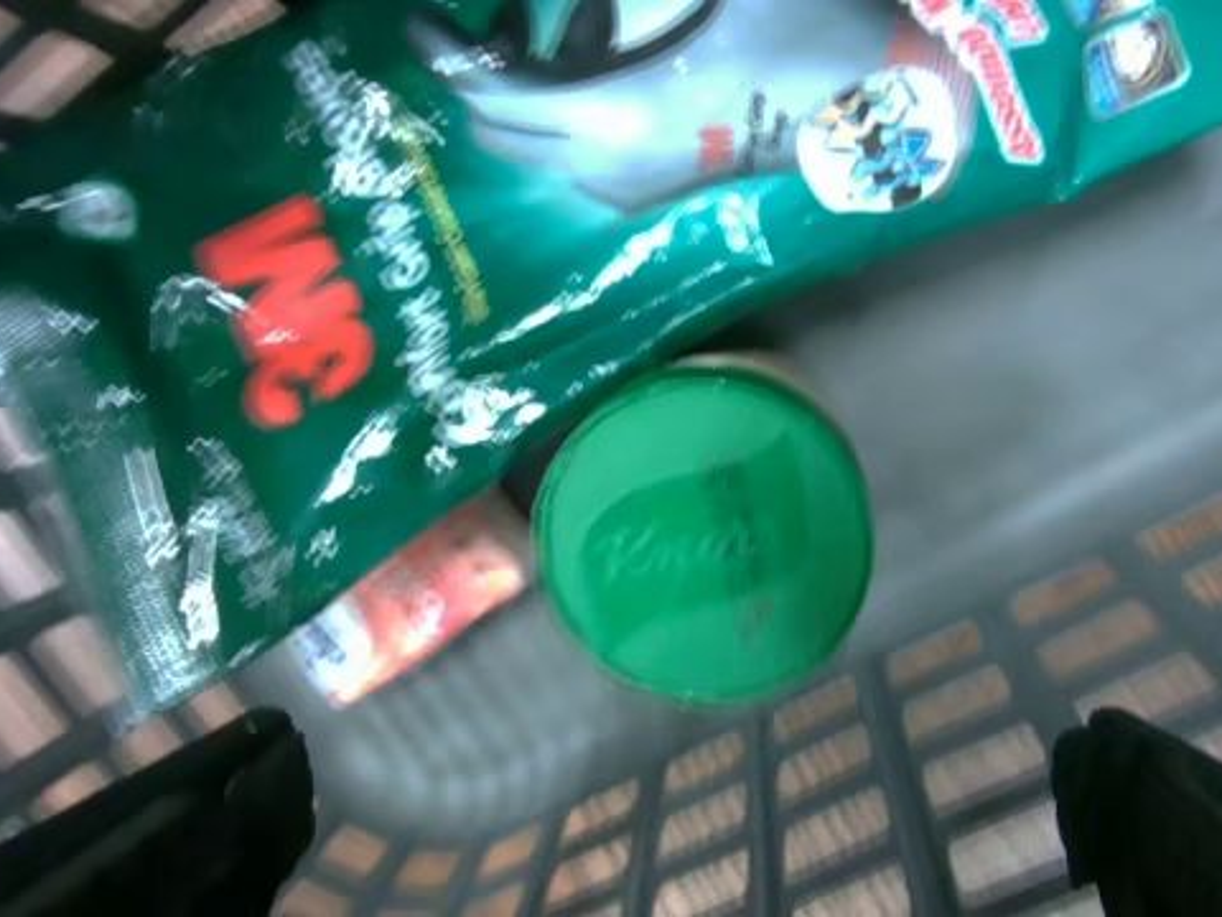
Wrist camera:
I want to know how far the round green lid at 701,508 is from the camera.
15.8 cm

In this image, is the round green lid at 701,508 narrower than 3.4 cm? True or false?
false

